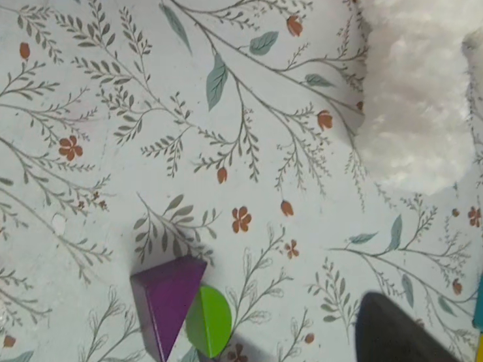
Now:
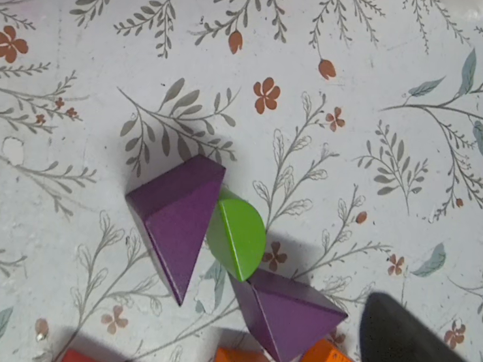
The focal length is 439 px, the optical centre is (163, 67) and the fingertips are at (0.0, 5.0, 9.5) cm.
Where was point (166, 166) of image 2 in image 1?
[162, 259]
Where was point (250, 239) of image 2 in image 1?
[220, 327]
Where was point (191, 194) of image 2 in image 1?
[180, 278]
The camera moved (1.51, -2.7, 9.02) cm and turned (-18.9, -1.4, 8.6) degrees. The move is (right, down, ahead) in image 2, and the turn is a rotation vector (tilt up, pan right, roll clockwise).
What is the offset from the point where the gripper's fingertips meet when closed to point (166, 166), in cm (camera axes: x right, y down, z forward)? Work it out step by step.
Match in image 1: (162, 259)
Lens distortion: small, but non-square pixels can throw off triangulation
Depth by eye ≈ 20.4 cm
Right of the camera ≈ 0.1 cm
Down from the camera ≈ 4.3 cm
Offset = (right, down, depth) - fingertips = (0.1, 4.3, 20.4) - (0.0, 5.0, 9.5) = (0.1, -0.7, 10.9) cm
If I closed now, would that point be between the fingertips? no
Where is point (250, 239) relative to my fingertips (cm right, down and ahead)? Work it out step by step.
Match in image 1: (220, 327)
Lens distortion: small, but non-square pixels can throw off triangulation
Depth by eye ≈ 19.1 cm
Right of the camera ≈ 3.8 cm
Down from the camera ≈ 7.0 cm
Offset = (right, down, depth) - fingertips = (3.8, 7.0, 19.1) - (0.0, 5.0, 9.5) = (3.8, 2.0, 9.6) cm
If I closed now, would that point be between the fingertips? no
